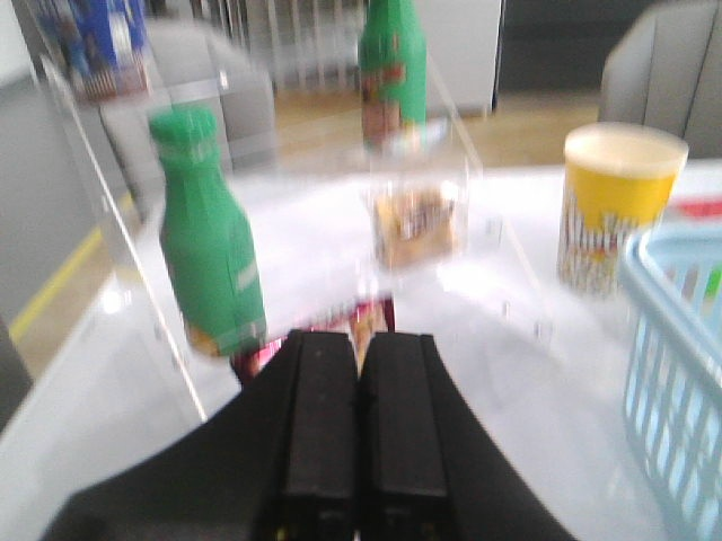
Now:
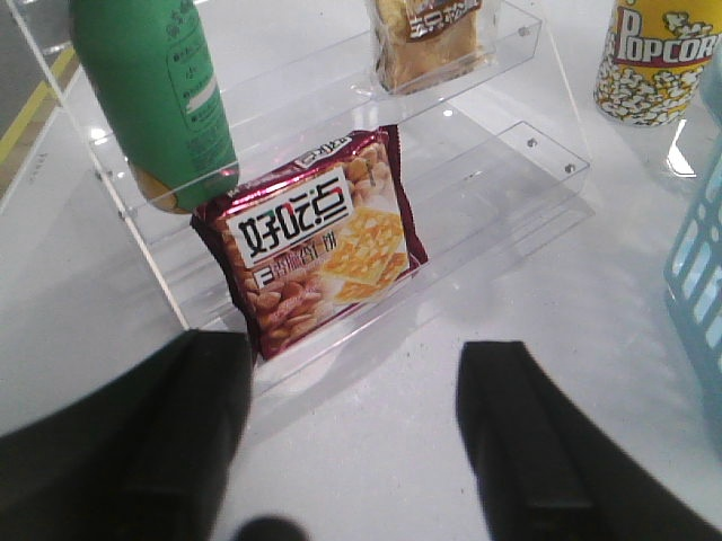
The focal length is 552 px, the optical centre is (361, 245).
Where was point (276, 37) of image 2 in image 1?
[294, 224]
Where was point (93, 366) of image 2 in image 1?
hidden
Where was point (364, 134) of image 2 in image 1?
[366, 299]
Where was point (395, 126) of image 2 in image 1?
[390, 295]
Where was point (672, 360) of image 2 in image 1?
[636, 491]
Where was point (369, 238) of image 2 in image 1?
hidden
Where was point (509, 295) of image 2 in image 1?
hidden
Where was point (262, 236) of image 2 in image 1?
hidden
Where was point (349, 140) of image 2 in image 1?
[354, 302]
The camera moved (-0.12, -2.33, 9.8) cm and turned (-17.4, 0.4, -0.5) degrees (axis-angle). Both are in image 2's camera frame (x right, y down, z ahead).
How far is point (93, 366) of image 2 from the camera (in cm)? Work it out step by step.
Match in image 1: hidden, so can't triangulate
Depth ~ 40.2 cm
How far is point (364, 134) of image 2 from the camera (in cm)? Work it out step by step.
Match in image 1: (366, 299)
Lens distortion: small
Corrected for the turn = (366, 299) rotated by (17.4, -0.4, 0.5) degrees = (362, 130)
Shift in y = 130 - 134 = -4 px, too small to triangulate
Depth ~ 36.1 cm
